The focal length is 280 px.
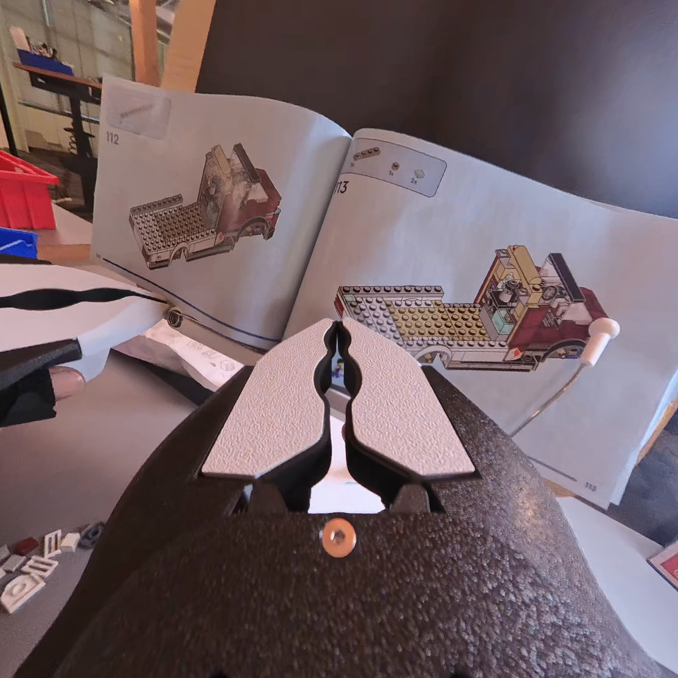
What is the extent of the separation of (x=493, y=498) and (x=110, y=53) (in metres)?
6.872

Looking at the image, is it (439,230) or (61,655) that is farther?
(439,230)

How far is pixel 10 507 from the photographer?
0.678 ft

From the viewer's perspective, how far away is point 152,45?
10.588 ft

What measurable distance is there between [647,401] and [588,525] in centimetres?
30.4

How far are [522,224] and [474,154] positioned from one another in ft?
0.137

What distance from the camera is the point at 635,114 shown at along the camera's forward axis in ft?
0.402

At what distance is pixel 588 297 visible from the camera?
133mm

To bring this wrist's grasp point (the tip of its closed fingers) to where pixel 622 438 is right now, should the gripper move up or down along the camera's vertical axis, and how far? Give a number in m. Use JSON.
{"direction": "down", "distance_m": 0.055}

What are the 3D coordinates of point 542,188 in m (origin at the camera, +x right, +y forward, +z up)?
(0.094, 0.131, 0.069)

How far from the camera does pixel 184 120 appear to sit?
6.81 inches

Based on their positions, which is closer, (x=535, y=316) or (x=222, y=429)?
(x=222, y=429)

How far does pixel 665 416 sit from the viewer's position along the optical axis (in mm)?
132

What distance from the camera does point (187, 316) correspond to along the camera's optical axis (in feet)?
0.591

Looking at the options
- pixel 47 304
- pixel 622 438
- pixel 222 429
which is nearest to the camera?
pixel 222 429

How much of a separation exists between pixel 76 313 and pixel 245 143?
127 millimetres

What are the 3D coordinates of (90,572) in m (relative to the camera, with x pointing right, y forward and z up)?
(-0.042, 0.048, -0.040)

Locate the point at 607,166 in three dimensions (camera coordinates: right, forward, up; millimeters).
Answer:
(120, 127, 77)

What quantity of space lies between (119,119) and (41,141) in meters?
7.033

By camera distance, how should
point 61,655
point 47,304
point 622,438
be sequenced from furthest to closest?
point 47,304, point 622,438, point 61,655

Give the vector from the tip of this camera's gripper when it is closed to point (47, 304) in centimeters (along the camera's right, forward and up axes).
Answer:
(-15.7, 0.9, 1.0)

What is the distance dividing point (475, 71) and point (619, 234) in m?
0.101

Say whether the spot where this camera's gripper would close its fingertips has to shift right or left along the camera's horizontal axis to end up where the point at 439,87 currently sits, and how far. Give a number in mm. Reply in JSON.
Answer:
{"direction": "right", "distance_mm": 50}

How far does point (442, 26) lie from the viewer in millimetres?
137

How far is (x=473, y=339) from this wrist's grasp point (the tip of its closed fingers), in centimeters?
6.9

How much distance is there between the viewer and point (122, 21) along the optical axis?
13.554 feet
